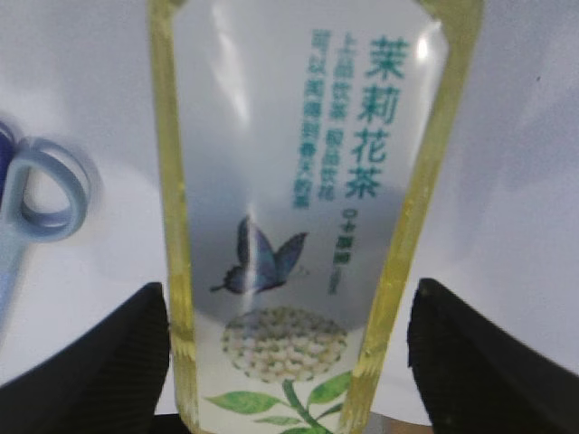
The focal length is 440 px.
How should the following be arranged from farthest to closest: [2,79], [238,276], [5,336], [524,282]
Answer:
[5,336]
[524,282]
[2,79]
[238,276]

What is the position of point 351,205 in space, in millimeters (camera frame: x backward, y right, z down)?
(-82, 11, 1)

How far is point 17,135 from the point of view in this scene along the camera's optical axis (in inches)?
5.67

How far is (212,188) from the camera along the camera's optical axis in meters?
0.082

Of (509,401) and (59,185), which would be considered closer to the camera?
(509,401)

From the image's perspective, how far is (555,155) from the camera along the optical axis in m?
0.143

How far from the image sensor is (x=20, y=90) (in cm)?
13.6

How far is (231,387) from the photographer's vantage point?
11.0 centimetres

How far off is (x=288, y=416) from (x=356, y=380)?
0.020m

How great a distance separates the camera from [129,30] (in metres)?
0.126

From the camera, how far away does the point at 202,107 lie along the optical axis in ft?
0.244

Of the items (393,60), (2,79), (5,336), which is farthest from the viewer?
(5,336)

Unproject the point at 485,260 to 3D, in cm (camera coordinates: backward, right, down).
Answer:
(-16.6, 7.2, 2.3)

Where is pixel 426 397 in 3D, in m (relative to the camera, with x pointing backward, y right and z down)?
(-0.108, 0.033, 0.048)

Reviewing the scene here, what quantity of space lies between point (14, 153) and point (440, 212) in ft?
0.466

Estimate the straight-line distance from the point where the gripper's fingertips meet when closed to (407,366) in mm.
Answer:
107

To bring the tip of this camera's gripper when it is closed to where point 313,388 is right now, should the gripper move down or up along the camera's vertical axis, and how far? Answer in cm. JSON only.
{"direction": "down", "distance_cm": 2.1}

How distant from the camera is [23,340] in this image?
197mm

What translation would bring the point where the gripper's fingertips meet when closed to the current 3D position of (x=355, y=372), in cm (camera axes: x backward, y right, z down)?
(1.1, 1.7, 1.7)

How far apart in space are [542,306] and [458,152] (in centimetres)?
8.2

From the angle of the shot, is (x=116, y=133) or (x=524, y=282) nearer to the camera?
(x=116, y=133)

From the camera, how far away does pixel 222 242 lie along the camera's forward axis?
88mm

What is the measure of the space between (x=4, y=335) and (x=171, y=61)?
0.596 ft

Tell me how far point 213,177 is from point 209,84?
0.055ft

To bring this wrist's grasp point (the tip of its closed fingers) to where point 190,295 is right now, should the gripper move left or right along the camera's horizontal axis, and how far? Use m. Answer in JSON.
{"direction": "left", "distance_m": 0.021}

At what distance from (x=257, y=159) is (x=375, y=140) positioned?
0.021 meters

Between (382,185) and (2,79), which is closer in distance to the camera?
(382,185)
